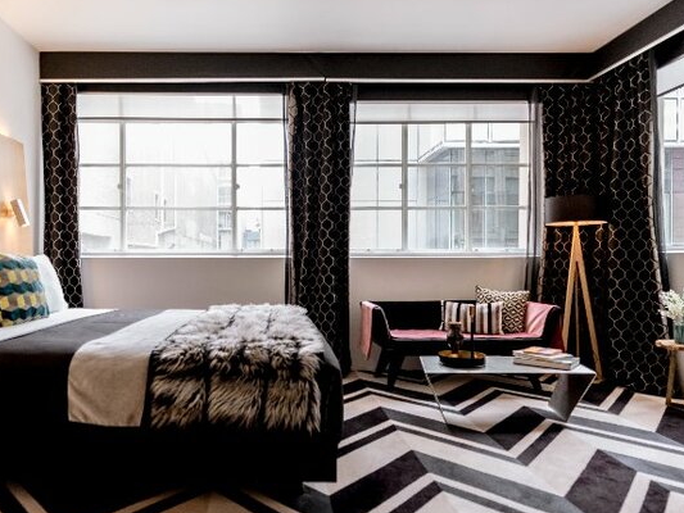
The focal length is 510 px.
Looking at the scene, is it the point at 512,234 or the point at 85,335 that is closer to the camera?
the point at 85,335

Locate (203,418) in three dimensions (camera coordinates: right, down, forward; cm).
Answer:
(-56, 66, 201)

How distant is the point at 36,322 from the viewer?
3.03 metres

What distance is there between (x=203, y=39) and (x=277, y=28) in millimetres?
664

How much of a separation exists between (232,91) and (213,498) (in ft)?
12.2

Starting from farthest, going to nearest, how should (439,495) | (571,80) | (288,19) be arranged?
1. (571,80)
2. (288,19)
3. (439,495)

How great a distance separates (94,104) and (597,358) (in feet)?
16.5

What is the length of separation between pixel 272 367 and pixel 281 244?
2.99m

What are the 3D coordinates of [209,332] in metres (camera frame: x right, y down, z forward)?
(-0.65, 0.38, 2.47)

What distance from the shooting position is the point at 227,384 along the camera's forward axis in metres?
2.05

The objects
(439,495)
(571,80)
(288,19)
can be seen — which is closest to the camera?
(439,495)

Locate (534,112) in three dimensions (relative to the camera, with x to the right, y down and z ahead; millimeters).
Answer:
(1778, -1323, 4868)

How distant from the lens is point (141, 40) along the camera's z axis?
4.37 m

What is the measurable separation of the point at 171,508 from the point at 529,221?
3.98 metres

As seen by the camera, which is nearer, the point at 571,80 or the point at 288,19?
the point at 288,19

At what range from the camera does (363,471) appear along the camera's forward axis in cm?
243

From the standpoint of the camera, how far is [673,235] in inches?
175

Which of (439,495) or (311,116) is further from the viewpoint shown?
(311,116)

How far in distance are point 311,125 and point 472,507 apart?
3.57 metres

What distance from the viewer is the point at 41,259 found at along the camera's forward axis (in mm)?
3783

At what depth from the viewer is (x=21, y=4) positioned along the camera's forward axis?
148 inches

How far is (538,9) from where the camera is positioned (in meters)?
3.94

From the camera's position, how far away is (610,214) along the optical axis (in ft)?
14.5
